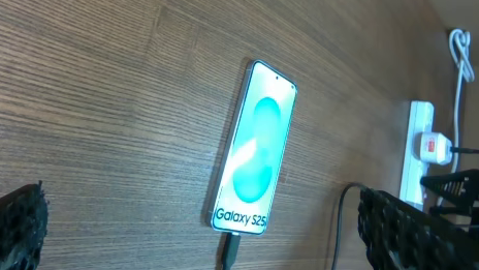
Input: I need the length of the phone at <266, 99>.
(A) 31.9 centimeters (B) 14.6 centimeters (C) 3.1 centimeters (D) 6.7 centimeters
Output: B
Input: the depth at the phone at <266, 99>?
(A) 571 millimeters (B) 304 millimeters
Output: B
